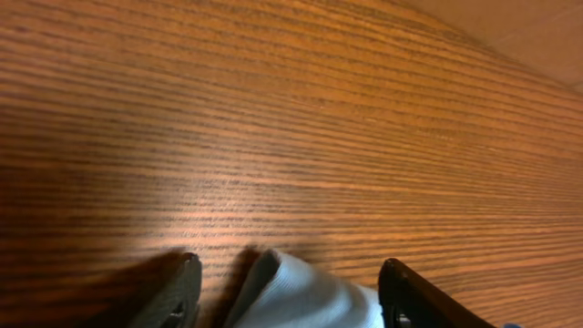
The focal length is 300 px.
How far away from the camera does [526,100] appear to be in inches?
9.61

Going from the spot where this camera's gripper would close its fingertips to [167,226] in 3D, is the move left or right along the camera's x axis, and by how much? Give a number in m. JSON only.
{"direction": "left", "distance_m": 0.042}

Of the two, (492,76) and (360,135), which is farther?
(492,76)

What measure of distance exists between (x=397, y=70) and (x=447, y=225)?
0.094m

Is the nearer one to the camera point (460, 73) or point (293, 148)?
point (293, 148)

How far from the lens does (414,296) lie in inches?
2.77

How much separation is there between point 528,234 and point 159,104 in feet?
0.825

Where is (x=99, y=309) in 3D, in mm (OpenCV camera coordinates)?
(-58, 43, 88)

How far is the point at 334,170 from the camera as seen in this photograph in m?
0.138

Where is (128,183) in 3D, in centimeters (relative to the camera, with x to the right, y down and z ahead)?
(-5.4, 0.6, 9.8)

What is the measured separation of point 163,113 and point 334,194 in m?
0.079

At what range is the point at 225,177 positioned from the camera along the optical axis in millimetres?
113

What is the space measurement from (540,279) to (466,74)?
0.154 metres

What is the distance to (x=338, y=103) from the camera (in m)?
0.146

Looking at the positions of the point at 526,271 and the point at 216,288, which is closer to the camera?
the point at 216,288

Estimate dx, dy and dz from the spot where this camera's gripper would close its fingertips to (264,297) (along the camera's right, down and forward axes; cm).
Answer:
(-0.9, 1.3, 0.9)

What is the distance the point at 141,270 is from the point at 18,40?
0.080 metres

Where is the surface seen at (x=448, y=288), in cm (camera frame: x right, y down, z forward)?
(8.6, 6.8, 16.1)

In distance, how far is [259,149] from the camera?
0.122m

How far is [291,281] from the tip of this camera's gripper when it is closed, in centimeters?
1.5

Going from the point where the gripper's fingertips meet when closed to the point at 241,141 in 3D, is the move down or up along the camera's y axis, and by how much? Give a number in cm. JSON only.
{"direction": "up", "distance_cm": 4.3}

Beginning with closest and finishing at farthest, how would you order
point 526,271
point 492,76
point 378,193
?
1. point 378,193
2. point 526,271
3. point 492,76

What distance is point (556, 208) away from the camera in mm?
236

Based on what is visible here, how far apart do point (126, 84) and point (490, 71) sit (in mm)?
246

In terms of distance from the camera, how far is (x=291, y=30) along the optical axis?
140 mm

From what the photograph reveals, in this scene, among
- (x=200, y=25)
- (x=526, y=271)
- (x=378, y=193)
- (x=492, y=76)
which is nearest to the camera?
(x=200, y=25)

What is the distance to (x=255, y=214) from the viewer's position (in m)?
0.116
